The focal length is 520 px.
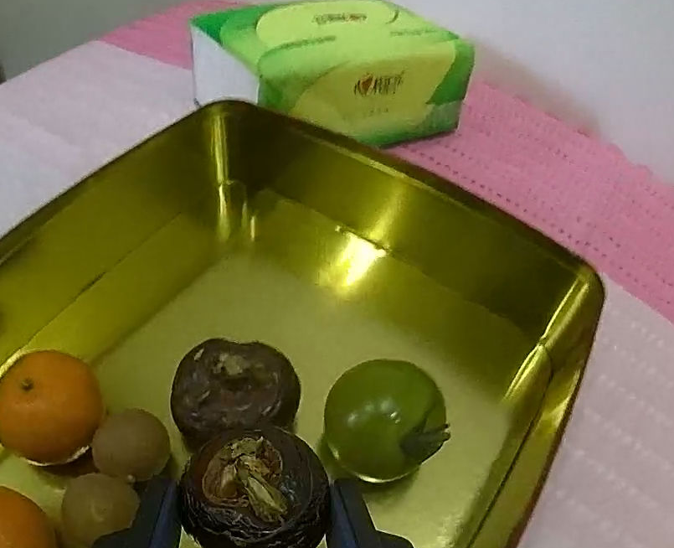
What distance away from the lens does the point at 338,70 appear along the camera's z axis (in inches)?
9.24

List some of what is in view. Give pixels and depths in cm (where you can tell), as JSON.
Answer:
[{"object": "glossy green fruit", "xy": [383, 419], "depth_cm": 14.0}, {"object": "green cardboard tissue box", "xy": [331, 67], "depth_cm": 23.1}, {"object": "tin", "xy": [567, 367]}]

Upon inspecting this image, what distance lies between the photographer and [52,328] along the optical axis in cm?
18.0

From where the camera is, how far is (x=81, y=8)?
1.995ft

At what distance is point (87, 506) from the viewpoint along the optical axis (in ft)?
0.390

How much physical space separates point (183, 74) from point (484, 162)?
21.0cm

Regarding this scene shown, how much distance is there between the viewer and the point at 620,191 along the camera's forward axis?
29.5 centimetres

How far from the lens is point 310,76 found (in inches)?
8.97

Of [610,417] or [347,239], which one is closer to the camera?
[610,417]

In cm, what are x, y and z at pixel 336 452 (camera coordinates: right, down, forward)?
(0.1, 5.3, 14.7)

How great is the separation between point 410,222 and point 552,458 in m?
0.115

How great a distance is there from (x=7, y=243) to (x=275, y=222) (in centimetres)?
11.6

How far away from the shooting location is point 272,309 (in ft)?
0.648

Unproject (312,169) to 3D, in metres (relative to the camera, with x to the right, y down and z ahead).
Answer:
(-0.009, -0.045, 0.219)

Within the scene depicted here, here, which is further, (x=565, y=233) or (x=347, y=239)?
(x=565, y=233)

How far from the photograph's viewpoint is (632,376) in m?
0.200

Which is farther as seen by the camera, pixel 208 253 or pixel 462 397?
pixel 208 253

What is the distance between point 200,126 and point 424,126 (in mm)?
136
